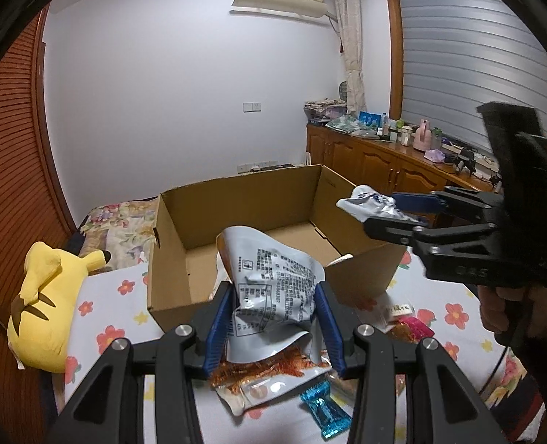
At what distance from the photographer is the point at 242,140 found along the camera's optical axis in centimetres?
201.1

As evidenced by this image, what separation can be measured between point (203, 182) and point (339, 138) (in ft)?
5.58

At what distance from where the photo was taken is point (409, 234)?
136 mm

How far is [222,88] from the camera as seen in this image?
168.0 cm

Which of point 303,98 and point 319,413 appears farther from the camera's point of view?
point 303,98

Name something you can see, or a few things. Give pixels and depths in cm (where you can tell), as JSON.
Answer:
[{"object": "silver snack pouch", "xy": [274, 279], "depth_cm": 10.3}, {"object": "open cardboard box", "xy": [175, 243]}, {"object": "yellow plush toy", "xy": [41, 305]}, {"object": "blue candy", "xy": [325, 414], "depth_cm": 16.0}, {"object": "orange packet", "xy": [263, 374], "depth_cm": 20.2}]

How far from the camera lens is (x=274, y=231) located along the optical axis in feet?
1.47

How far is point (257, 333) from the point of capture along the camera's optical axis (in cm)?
9.2

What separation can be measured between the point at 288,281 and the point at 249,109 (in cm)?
208.4

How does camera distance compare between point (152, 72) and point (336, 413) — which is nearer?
point (336, 413)

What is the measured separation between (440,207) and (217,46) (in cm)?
207.0

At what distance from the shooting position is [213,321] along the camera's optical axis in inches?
3.17

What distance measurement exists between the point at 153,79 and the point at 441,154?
7.302 ft

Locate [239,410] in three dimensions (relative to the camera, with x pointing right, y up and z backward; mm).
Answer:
(-35, -185, -161)

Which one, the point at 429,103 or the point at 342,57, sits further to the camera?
the point at 342,57

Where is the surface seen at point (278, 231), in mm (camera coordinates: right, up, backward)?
(11, -18, -449)

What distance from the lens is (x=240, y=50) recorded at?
1539 millimetres

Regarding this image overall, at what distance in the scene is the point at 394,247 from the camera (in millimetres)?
235
